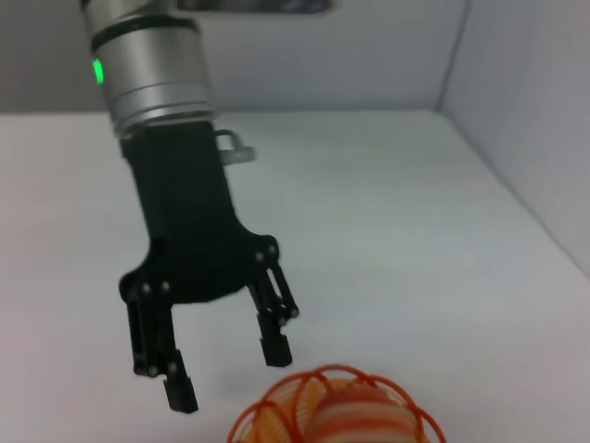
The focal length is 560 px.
The estimated depth of the spot at pixel (115, 354) from the camera is 40 centimetres.
The distance between the camera and the spot at pixel (275, 155) comes out to 64 centimetres.
A string stretched from the spot at pixel (141, 421) to the spot at pixel (275, 155) would measure 35 centimetres.
The real-world distance between the spot at pixel (160, 328) and the spot at pixel (95, 421) is approximately 13 centimetres.
From the viewpoint of this photo, the spot at pixel (95, 421) is 35 centimetres away.
Measured from the camera, the closer of the spot at pixel (160, 328) and the spot at pixel (52, 152) is the spot at pixel (160, 328).
The distance separating the spot at pixel (52, 152) and the spot at pixel (115, 354) is roughly 30 centimetres.
From the lens, the spot at pixel (552, 308) is about 46 centimetres away.
